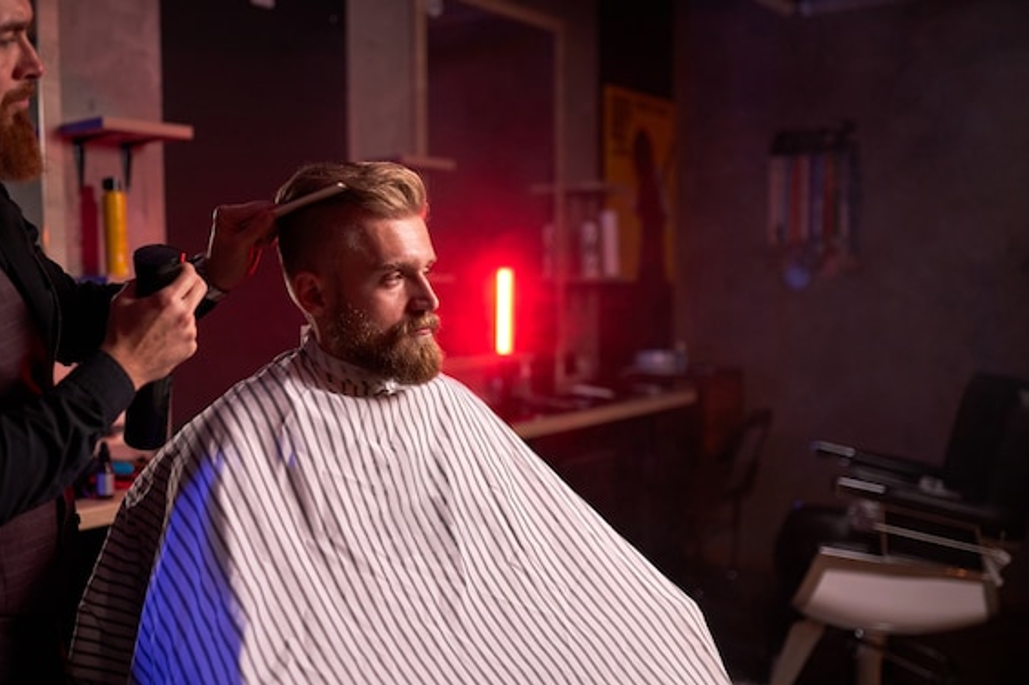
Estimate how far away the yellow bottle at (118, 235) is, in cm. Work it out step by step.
Endpoints: (113, 176), (119, 281)
Actual size ≈ 25.9 cm
Apparent size = √((119 - 113)² + (281 - 176)²) = 105 px
Focal length ≈ 1030 px
Depth = focal length · actual size / apparent size = 1030 · 25.9 / 105 = 254.1 cm
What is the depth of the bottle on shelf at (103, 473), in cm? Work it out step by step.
Endpoints: (105, 441), (105, 499)
Actual size ≈ 12.6 cm
Apparent size = 499 - 441 = 58 px
Depth = focal length · actual size / apparent size = 1030 · 12.6 / 58 = 223.8 cm
